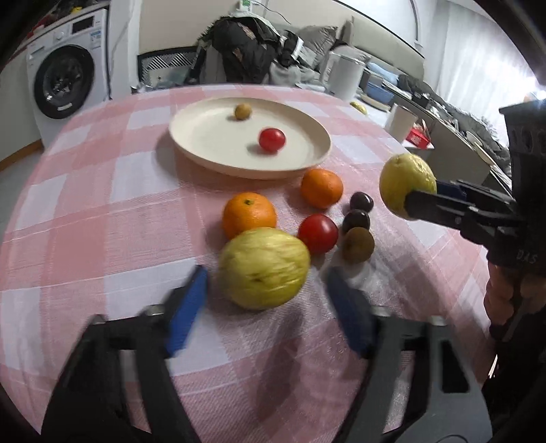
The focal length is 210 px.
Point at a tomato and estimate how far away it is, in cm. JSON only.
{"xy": [317, 231], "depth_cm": 14.5}
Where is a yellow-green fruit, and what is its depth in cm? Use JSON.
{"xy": [264, 265], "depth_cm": 10.1}
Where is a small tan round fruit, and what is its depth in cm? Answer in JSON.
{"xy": [359, 243], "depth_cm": 14.8}
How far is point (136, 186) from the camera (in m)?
0.174
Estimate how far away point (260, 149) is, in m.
0.241
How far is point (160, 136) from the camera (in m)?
0.236
